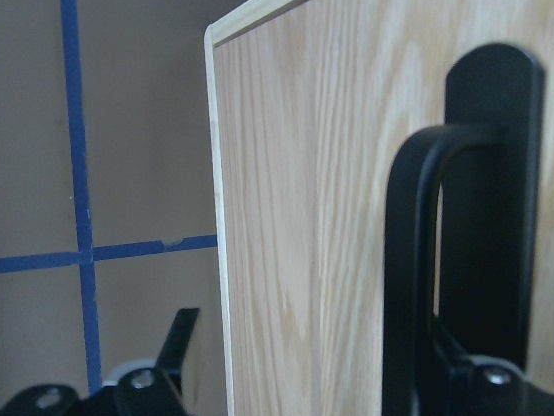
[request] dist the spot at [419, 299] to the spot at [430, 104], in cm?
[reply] Approx. 7 cm.
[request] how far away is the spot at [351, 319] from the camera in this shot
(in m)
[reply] Approx. 0.22 m.
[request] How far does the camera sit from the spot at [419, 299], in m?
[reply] Approx. 0.13 m.
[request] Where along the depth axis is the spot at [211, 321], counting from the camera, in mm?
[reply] Approx. 368 mm.
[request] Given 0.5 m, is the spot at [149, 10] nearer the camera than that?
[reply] Yep.
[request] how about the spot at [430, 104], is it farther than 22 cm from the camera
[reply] Nope.
